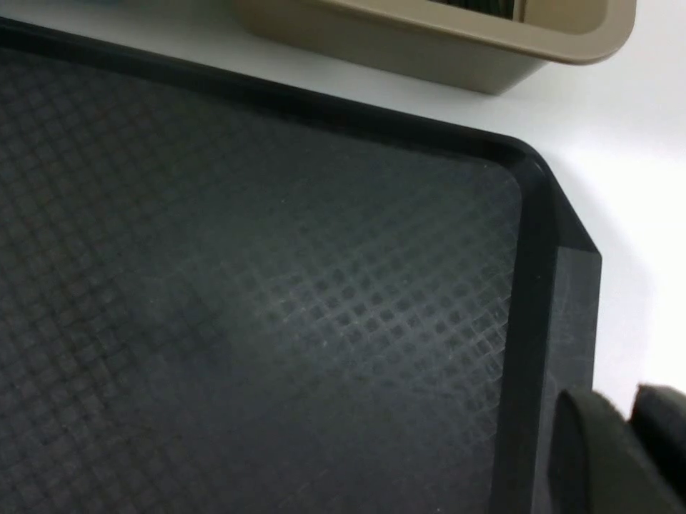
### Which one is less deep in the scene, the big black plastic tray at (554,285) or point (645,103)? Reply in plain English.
Should be the big black plastic tray at (554,285).

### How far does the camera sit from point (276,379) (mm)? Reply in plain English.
I'd estimate 334mm.

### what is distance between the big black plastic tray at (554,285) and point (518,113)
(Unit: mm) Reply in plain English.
It's about 121mm.

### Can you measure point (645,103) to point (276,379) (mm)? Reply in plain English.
My estimate is 291mm.

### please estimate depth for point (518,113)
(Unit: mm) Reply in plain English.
Close to 400mm.

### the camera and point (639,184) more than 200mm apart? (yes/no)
yes

